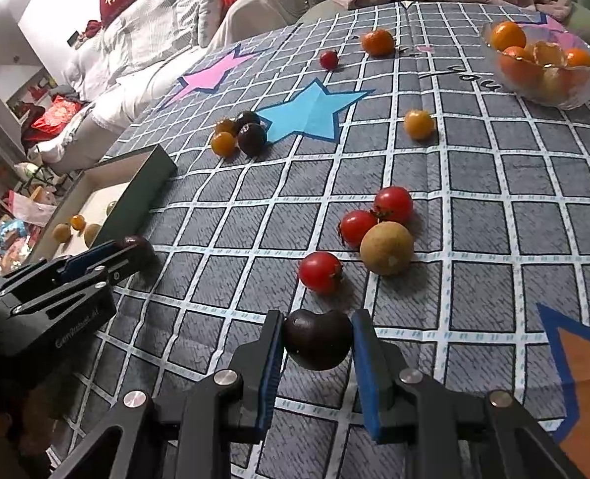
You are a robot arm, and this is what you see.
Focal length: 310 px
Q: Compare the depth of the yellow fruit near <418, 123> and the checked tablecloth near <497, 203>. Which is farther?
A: yellow fruit
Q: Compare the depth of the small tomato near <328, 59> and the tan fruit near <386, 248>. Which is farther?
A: small tomato
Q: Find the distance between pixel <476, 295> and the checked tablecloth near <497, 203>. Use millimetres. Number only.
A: 61
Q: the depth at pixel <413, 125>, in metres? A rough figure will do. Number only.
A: 0.19
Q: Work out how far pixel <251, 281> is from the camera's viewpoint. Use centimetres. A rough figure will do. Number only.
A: 18
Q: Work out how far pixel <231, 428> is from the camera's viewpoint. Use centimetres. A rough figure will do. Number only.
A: 6
